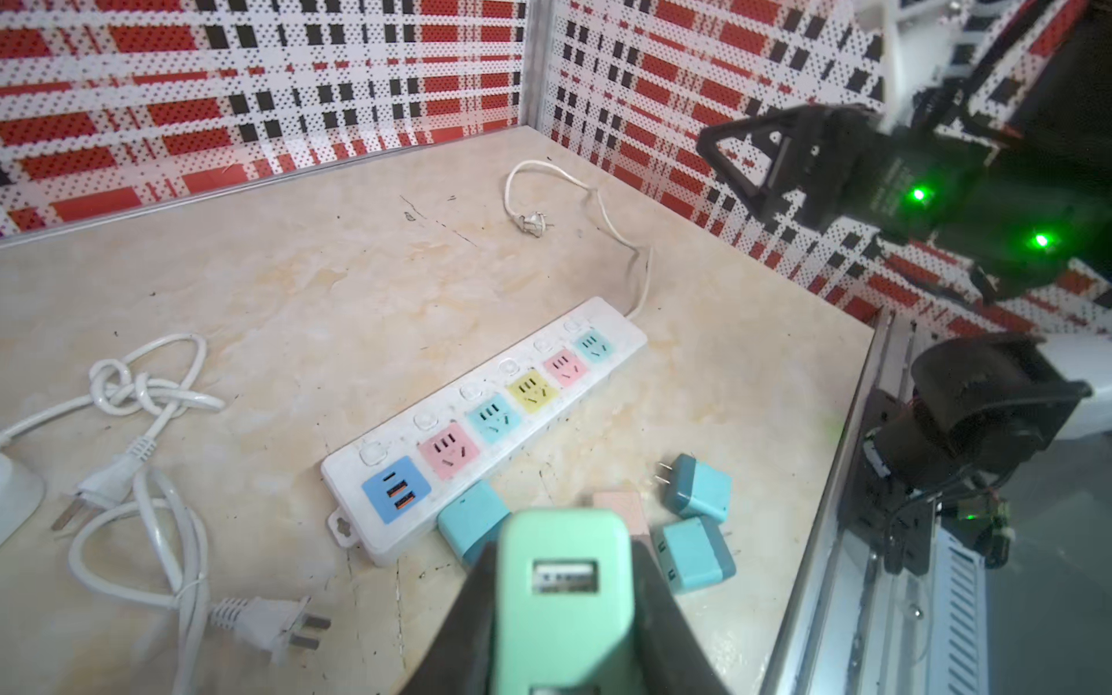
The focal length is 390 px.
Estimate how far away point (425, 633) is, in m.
0.24
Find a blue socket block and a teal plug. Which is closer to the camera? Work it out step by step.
Blue socket block: pixel (395, 488), depth ≈ 26.7 cm
Teal plug: pixel (565, 558), depth ≈ 7.3 cm
Depths: 7.3 < 26.7
Closer: teal plug
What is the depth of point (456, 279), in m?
0.46
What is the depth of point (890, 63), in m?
0.23
